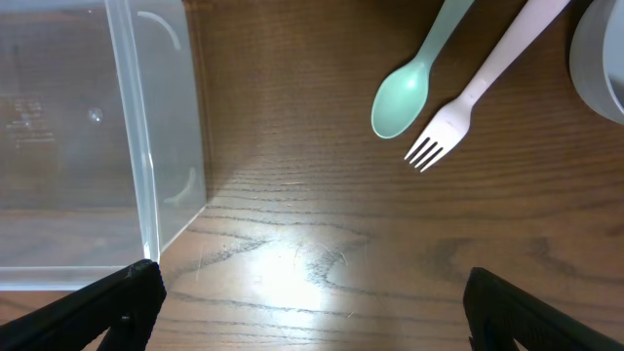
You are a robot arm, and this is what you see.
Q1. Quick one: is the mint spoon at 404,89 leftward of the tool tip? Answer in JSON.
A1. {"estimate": false}

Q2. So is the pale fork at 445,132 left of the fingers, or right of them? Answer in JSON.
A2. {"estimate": "right"}

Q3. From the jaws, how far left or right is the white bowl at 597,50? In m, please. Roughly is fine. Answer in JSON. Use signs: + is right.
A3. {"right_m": 0.17}

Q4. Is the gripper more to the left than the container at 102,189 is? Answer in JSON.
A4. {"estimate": false}

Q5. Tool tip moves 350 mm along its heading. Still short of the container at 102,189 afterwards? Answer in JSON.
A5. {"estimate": false}

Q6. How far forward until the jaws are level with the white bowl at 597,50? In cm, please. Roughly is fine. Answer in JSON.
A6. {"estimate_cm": 13}

